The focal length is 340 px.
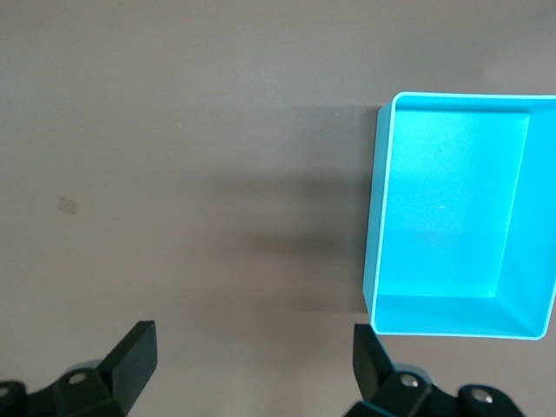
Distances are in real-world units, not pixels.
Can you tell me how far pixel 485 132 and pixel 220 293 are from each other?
48.1 centimetres

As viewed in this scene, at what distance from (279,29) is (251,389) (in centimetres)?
59.7

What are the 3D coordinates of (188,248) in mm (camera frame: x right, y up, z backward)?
(-148, -63, -546)

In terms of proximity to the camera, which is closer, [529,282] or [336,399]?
[529,282]

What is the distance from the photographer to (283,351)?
0.586 metres

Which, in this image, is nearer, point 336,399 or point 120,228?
point 120,228

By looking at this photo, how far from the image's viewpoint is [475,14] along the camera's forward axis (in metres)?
0.457

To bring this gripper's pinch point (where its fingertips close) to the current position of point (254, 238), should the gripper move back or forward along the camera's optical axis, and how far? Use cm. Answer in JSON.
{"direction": "forward", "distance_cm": 37.6}

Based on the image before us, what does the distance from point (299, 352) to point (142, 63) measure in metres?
0.526

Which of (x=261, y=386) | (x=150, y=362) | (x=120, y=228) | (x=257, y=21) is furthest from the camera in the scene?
(x=261, y=386)

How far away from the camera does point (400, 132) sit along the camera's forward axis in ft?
1.620

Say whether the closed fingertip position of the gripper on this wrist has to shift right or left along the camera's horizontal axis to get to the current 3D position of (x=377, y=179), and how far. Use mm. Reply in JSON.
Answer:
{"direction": "right", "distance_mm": 146}

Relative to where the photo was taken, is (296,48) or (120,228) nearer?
(296,48)

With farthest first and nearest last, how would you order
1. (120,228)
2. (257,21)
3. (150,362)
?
(120,228) > (257,21) > (150,362)

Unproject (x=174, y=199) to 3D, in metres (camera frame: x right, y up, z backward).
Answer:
(-0.167, 0.016, -0.528)

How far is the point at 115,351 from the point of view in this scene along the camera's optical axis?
4.84 inches

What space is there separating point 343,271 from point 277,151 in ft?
0.724

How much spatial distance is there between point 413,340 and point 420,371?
0.065 metres

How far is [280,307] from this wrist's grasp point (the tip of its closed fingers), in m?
0.417

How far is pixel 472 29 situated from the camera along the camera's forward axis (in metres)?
0.462

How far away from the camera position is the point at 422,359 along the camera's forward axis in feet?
1.912

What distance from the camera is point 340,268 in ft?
1.795

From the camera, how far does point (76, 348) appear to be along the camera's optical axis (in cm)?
59.7

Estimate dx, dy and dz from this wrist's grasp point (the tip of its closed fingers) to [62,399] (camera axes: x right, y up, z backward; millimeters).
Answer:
(-53, 4, 66)

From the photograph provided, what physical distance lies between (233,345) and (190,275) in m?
0.146

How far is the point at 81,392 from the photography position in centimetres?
10.0

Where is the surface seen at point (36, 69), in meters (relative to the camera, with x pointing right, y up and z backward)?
(-0.358, 0.205, -0.488)
